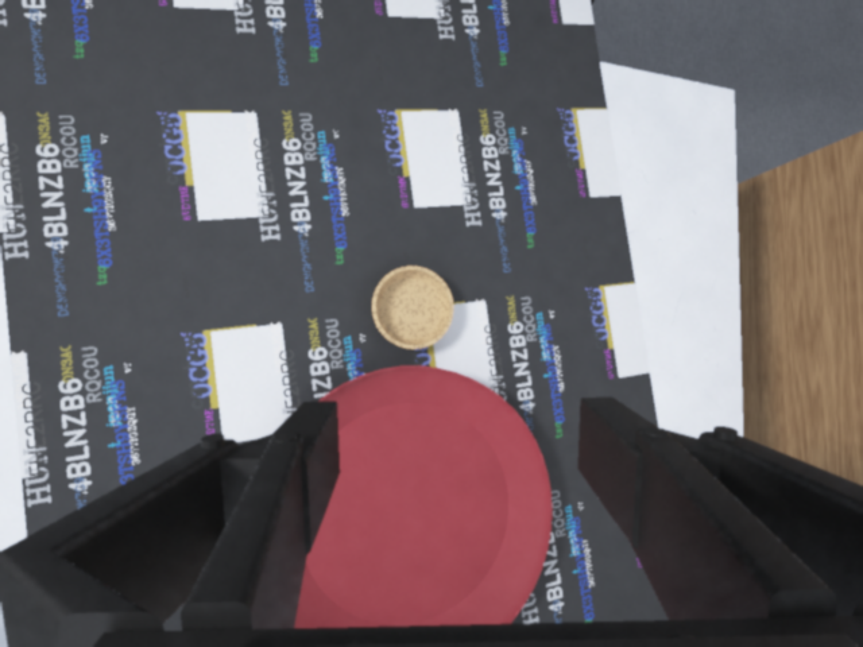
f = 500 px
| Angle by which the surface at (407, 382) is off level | 31° |
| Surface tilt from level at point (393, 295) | 1° |
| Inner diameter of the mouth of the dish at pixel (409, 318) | 54 mm |
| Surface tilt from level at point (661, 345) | 0° |
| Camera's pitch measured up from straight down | 15° |
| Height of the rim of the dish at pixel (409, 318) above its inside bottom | 11 mm |
